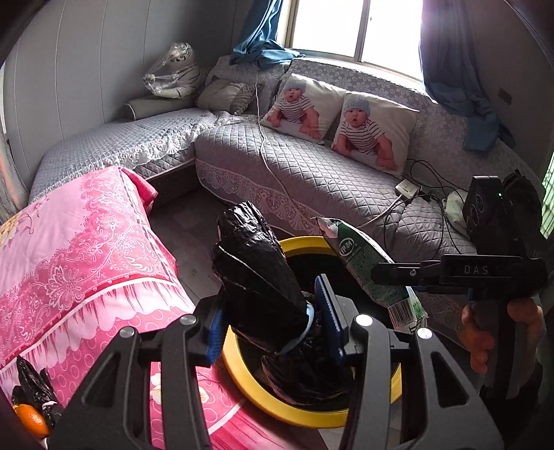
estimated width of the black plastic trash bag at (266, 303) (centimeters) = 3
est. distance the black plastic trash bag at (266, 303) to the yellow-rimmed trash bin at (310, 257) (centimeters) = 24
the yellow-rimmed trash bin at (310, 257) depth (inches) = 13
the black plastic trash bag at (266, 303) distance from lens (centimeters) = 9
